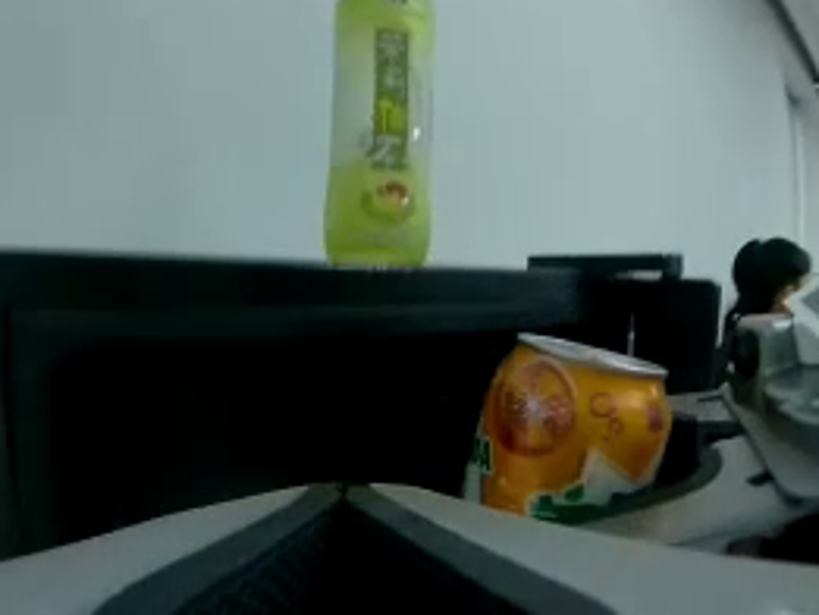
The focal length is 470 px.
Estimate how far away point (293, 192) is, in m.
0.631
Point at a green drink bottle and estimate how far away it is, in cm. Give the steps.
Pixel: (384, 111)
Endpoints: (332, 96), (427, 98)
Size in the image = sqrt((427 - 332)^2 + (98 - 96)^2) = 95 px
Real size ≈ 5.4 cm
Distance from the camera = focal length * real size / size in the image = 470 * 5.4 / 95 = 26.7 cm
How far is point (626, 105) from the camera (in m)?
1.107
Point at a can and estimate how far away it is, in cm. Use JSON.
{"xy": [578, 428], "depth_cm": 12.5}
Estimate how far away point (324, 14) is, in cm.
64.5
